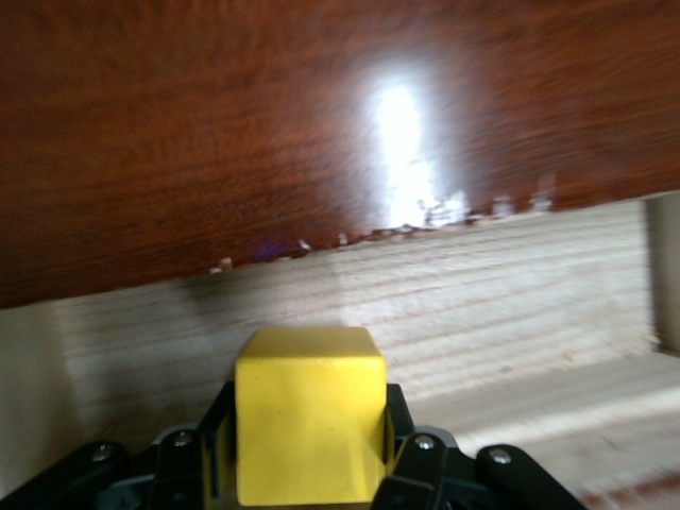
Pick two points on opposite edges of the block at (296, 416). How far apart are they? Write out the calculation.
True span ≈ 4.8 cm
Opposite edges: (236, 416), (384, 416)
Span in the image = 384 − 236 = 148 px
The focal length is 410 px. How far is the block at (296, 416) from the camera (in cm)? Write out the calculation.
Distance from the camera = focal length × true span / span in the image = 410 × 4.8 / 148 = 13.3 cm
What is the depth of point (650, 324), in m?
0.216
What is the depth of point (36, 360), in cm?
16.6
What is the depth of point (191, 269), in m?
0.105
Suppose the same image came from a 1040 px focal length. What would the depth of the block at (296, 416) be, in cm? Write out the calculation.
Distance from the camera = focal length × true span / span in the image = 1040 × 4.8 / 148 = 33.7 cm
